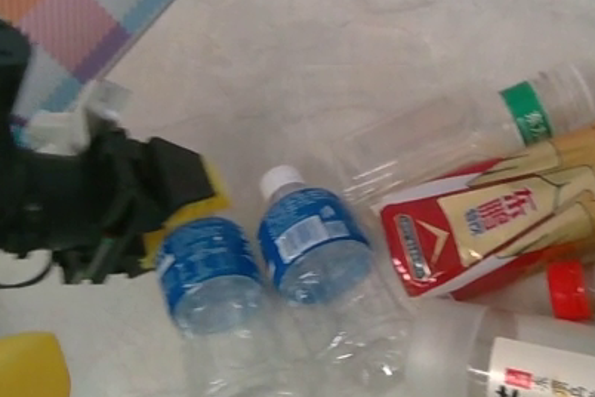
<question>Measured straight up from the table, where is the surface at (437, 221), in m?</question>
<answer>About 0.063 m</answer>
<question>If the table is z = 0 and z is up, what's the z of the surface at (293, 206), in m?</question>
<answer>About 0.060 m</answer>
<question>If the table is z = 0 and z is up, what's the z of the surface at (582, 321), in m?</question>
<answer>About 0.032 m</answer>
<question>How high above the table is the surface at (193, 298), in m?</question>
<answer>About 0.075 m</answer>
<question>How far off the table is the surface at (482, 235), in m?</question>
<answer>About 0.060 m</answer>
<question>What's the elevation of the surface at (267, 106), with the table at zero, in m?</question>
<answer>About 0.000 m</answer>
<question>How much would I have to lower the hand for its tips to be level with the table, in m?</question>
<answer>About 0.251 m</answer>
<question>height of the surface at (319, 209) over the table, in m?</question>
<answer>About 0.053 m</answer>
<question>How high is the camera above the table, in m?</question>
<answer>About 0.339 m</answer>
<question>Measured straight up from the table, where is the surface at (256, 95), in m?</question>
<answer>About 0.000 m</answer>
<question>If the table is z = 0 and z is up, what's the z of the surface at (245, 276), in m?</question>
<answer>About 0.066 m</answer>
